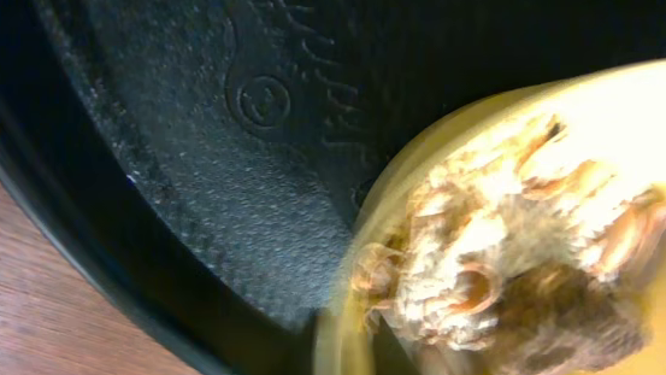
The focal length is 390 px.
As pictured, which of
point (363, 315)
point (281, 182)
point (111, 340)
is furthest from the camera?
point (111, 340)

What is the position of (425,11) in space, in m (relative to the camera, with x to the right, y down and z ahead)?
(0.024, -0.045, 0.098)

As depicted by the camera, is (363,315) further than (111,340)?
No

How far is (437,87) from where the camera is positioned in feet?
0.344

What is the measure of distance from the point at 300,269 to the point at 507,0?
96 millimetres

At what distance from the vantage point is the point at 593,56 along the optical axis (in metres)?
0.102

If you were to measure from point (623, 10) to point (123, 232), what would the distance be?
14.6 centimetres

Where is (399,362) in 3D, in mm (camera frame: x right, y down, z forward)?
(11, 29, 65)

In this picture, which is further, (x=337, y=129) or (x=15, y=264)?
(x=15, y=264)

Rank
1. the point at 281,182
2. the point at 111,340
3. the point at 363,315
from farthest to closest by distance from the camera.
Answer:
the point at 111,340, the point at 281,182, the point at 363,315

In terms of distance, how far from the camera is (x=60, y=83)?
100 millimetres

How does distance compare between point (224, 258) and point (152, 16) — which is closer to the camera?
point (152, 16)

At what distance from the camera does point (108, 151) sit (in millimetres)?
109

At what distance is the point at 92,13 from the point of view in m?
0.096

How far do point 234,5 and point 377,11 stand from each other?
36 mm

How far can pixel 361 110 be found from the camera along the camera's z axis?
107 millimetres

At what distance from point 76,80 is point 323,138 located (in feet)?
0.214

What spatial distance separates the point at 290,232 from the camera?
0.398 feet

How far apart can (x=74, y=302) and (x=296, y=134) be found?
99mm

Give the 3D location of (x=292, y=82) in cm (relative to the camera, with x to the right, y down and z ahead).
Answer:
(-1.1, -2.8, 10.4)

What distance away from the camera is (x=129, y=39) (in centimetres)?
9.9

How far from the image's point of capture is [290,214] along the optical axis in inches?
4.68

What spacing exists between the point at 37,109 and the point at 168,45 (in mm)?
35
